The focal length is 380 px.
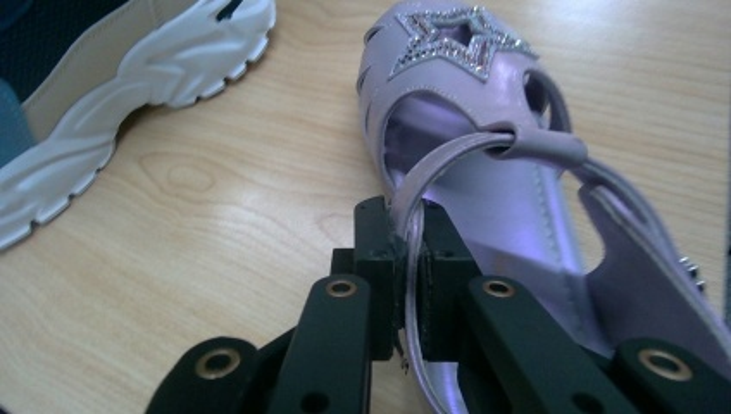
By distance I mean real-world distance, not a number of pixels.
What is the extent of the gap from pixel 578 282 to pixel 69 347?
0.176 metres

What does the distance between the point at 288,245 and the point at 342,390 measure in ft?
0.337

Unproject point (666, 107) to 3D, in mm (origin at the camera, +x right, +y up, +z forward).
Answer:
(126, 41, 155)

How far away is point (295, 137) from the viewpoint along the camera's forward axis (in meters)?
0.173

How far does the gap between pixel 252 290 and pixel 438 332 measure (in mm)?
86

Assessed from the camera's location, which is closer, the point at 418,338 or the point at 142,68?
the point at 418,338

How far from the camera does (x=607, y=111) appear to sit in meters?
0.158

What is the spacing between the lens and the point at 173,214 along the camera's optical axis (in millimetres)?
161

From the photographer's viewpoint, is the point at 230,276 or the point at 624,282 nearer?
the point at 624,282

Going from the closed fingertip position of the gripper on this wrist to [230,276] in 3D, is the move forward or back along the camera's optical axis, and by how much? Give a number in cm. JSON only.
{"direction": "forward", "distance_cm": 3.1}

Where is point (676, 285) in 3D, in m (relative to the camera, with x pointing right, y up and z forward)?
(0.064, -0.016, 0.076)

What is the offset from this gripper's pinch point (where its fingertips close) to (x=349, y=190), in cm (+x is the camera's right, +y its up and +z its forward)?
(-1.5, 1.3, 4.3)

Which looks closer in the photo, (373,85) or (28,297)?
(373,85)

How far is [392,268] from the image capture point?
0.077 meters

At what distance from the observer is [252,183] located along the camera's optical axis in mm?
164

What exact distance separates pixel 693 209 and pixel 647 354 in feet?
0.367

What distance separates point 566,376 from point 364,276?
4.0 centimetres

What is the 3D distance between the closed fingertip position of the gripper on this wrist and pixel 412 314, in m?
0.034

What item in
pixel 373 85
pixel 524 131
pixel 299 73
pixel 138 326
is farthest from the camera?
pixel 299 73

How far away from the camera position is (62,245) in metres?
0.160

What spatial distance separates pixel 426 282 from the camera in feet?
0.259

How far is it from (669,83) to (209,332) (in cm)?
21.4

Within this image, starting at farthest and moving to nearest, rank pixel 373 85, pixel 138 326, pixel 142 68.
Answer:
1. pixel 142 68
2. pixel 138 326
3. pixel 373 85

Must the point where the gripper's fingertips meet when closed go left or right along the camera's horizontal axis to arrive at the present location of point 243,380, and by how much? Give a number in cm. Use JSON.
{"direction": "left", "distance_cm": 2.6}

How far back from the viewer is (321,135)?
0.171m

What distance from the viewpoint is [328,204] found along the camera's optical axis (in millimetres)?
154

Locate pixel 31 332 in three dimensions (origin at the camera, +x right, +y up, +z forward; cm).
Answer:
(-12.8, -4.9, 14.3)
